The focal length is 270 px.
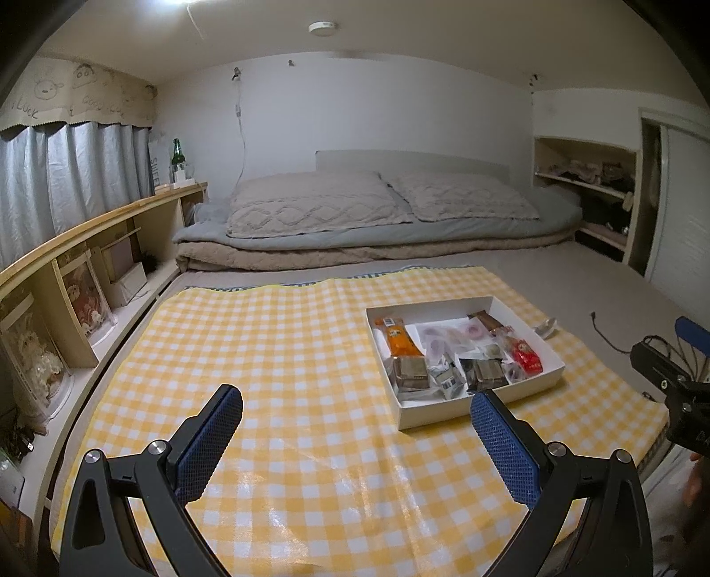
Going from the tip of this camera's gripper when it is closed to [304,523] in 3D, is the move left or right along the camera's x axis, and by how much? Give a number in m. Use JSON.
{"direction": "left", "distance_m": 0.057}

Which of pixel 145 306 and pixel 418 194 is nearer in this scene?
pixel 145 306

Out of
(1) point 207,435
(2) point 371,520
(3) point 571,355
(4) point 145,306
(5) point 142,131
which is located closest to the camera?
(1) point 207,435

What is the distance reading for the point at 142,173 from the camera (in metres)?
1.05

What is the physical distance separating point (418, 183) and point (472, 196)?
26.3cm

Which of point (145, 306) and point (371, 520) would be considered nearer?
point (371, 520)

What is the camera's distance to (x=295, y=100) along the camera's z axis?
3.776 feet

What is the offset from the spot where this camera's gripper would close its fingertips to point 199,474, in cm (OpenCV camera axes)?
(-4.7, 1.7, -6.3)

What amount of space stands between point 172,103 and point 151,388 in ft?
4.85

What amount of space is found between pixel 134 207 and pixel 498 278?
1.17 meters

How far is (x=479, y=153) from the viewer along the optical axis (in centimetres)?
139.5

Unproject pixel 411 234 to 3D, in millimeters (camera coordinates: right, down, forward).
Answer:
(231, -271, 1066)

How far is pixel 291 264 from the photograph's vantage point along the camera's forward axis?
1.01m

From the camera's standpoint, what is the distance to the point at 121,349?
0.52 meters

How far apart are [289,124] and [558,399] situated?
1.51 metres

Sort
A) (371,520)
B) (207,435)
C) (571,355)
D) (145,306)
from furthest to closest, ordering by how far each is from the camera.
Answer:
(145,306) > (571,355) > (371,520) > (207,435)

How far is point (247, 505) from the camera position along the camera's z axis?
0.937 ft

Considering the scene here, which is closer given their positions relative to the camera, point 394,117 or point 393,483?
point 393,483

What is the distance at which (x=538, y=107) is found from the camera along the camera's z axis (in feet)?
4.05

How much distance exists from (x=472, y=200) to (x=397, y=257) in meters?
0.48

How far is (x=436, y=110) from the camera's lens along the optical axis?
49.29 inches

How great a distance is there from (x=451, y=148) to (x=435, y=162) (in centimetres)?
13.6

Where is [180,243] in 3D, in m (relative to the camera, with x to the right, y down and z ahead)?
(-0.675, -0.246, 0.973)

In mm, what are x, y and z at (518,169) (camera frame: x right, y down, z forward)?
(1080, -875, 1464)

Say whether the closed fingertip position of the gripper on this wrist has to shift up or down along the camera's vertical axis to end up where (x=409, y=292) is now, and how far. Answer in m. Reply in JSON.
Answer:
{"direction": "up", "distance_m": 0.070}

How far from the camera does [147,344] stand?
1.725ft

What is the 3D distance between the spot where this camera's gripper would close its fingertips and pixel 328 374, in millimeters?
393
